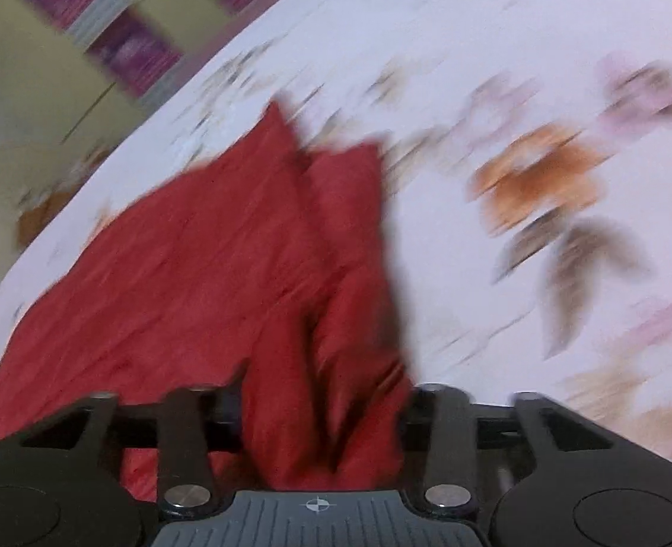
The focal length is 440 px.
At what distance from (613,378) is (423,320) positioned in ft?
0.253

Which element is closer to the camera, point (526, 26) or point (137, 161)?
point (526, 26)

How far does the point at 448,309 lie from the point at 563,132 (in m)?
0.096

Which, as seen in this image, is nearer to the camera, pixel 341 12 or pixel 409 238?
pixel 409 238

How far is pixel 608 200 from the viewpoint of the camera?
144mm

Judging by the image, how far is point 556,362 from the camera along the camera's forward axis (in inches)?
5.18

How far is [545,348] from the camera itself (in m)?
0.136

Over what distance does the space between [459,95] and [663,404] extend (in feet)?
0.616

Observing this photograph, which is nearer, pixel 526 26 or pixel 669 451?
pixel 669 451

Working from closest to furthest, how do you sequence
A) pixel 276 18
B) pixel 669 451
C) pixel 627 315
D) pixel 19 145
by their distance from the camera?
pixel 669 451
pixel 627 315
pixel 276 18
pixel 19 145

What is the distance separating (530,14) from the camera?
227 mm

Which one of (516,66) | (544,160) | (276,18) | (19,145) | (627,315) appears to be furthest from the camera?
(19,145)

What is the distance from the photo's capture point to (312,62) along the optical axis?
37.7cm

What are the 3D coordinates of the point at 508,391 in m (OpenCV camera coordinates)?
(0.057, 0.039, 0.137)

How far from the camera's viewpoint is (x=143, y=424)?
0.079m

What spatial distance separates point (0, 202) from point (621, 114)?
2280 mm

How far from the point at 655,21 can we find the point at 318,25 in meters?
0.349

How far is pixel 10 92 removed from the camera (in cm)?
194.0

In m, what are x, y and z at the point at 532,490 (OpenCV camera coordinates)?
(0.030, 0.033, 0.058)

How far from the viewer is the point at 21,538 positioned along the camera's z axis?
4.4 centimetres

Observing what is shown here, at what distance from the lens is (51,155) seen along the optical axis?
2164 mm

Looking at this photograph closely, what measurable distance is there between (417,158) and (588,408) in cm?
14.9

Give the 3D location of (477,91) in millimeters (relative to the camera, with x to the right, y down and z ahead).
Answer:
(78, -99, 220)
